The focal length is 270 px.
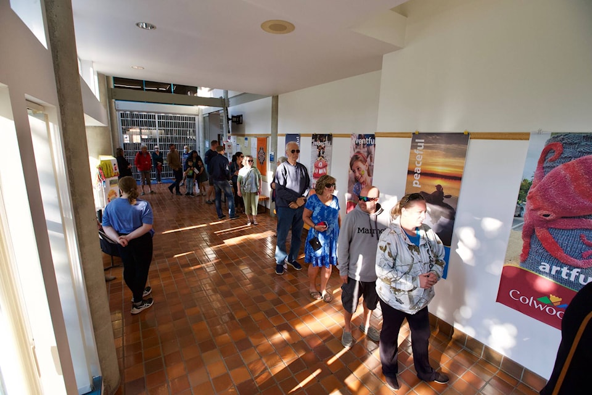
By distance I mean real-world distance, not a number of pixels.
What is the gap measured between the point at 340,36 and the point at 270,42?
2.63ft

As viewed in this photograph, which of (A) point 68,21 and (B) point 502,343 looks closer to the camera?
(A) point 68,21

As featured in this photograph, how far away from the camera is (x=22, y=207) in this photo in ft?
3.90

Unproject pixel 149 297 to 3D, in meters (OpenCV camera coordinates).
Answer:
(-1.81, 1.24, 3.35)

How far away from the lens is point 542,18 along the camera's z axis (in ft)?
6.78

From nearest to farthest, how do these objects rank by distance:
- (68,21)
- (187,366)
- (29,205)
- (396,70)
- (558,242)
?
(29,205) → (68,21) → (558,242) → (187,366) → (396,70)

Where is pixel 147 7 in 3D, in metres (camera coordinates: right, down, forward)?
(-1.29, -1.65, 2.36)

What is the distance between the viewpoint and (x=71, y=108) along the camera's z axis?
71.6 inches

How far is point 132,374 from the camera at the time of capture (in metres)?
2.36

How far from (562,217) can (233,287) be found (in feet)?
11.4

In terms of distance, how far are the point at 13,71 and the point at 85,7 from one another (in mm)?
1785

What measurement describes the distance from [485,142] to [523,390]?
2.16 m

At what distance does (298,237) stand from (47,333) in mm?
3205

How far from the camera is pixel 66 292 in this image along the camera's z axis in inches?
73.2

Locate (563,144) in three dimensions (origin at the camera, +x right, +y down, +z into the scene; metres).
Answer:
(1.98, -0.40, 2.01)

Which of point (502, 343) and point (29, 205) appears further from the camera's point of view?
point (502, 343)

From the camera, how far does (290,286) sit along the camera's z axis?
3801 mm

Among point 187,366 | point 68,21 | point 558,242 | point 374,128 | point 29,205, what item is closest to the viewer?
point 29,205

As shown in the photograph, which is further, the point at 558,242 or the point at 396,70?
the point at 396,70

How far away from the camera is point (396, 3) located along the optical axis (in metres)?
2.21

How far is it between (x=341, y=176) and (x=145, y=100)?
6.15 metres

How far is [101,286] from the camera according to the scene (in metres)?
2.09

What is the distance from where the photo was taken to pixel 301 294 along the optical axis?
3.61 m
